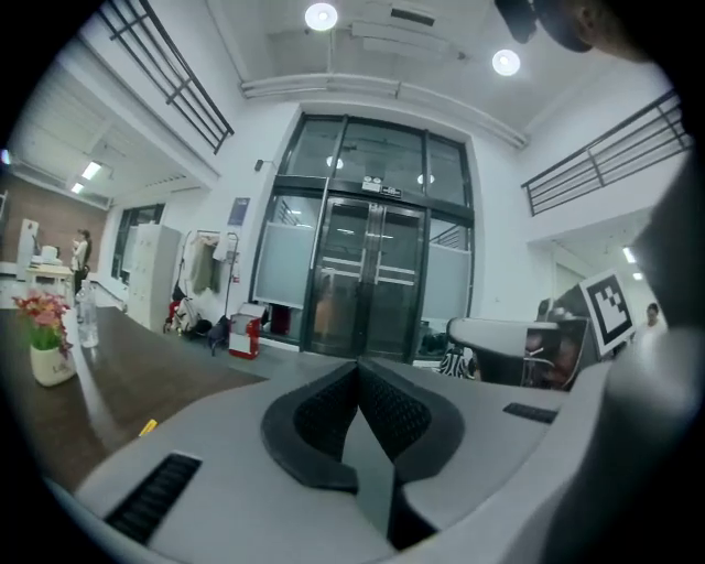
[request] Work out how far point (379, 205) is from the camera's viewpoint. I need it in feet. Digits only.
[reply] 7.7
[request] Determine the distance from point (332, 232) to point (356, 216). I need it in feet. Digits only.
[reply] 1.4
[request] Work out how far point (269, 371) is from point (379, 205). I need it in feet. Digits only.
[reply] 8.5
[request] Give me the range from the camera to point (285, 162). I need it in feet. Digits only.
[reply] 7.7
